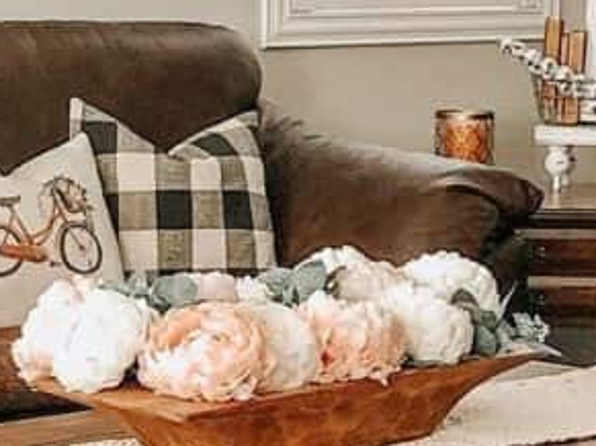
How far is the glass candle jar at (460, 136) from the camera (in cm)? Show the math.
Endpoints: (433, 136), (494, 136)
True size ≈ 12.8 cm
Size in the image = 494 - 433 = 61 px
Focal length ≈ 2550 px
Distance = focal length · true size / size in the image = 2550 · 12.8 / 61 = 535.1 cm
